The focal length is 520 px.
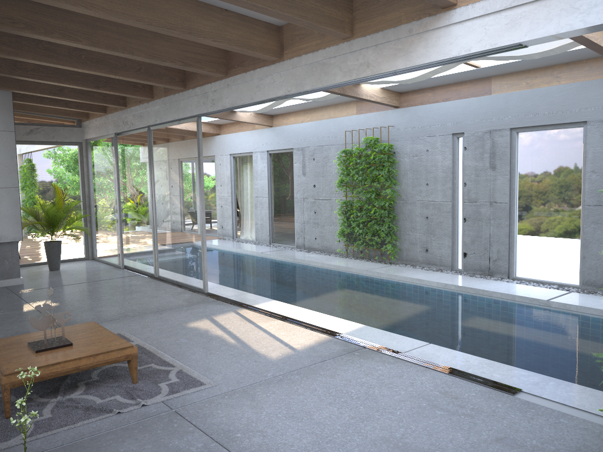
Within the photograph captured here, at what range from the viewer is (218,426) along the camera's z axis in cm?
376

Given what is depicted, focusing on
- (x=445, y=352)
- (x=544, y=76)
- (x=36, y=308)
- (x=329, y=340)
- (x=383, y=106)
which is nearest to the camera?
(x=36, y=308)

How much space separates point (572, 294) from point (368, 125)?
5.17 m

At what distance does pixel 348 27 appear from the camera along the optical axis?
16.6 ft

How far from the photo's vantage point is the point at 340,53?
529 centimetres

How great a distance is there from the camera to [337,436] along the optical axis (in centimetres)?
358

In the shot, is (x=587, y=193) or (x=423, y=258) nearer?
(x=587, y=193)

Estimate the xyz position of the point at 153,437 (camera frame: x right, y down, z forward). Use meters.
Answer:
(-1.03, 1.47, 3.62)

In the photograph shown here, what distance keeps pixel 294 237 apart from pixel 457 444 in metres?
9.85

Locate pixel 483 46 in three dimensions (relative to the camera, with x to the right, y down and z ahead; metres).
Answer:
(1.43, -1.41, 4.09)

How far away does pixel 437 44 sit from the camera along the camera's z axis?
4417mm

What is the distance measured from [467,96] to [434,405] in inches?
258

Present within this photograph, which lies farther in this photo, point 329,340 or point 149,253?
point 149,253

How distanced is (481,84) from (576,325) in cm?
446

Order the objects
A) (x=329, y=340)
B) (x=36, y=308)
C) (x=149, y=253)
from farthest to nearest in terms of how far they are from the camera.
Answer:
(x=149, y=253) → (x=329, y=340) → (x=36, y=308)

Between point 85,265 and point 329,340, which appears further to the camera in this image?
point 85,265

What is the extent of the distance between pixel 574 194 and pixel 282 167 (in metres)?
7.18

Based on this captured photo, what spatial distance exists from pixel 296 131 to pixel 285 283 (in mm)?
4813

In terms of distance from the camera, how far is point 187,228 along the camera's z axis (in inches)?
334

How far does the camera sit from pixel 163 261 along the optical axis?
9295 mm

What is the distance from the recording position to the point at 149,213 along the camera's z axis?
31.5ft

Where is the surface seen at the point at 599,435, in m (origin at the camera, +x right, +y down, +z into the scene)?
(2.00, 1.41, 3.51)

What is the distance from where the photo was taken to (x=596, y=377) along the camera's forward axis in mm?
4657
